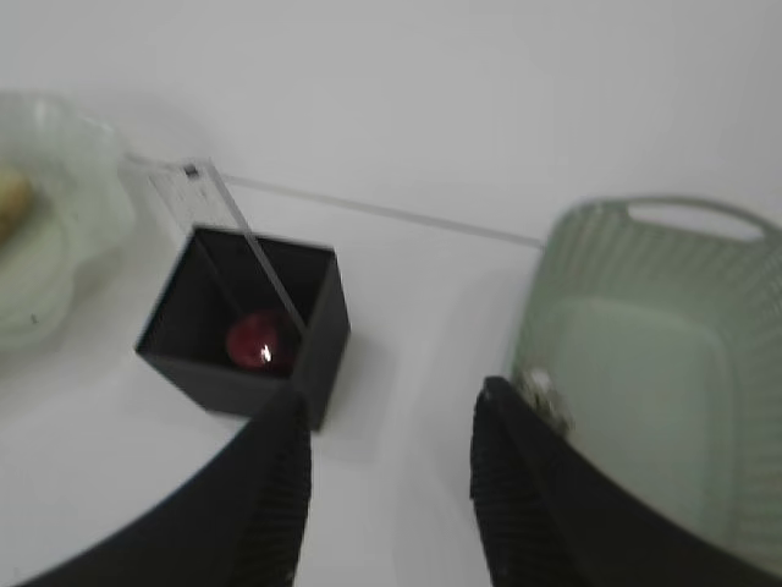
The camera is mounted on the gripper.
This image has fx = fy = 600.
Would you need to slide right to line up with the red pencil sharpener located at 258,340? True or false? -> False.
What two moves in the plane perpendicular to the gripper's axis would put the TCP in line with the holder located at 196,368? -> Left: 8.2 centimetres, down: 7.6 centimetres.
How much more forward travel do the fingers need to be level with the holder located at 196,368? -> Around 12.6 centimetres.
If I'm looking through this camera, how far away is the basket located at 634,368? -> Around 36.7 centimetres.
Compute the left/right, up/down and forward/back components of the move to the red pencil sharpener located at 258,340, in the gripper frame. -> Left: 7.0 centimetres, down: 10.3 centimetres, forward: 19.4 centimetres.
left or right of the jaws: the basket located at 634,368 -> Right.
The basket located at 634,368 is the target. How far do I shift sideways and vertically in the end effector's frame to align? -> Right: 15.4 centimetres, down: 13.4 centimetres.
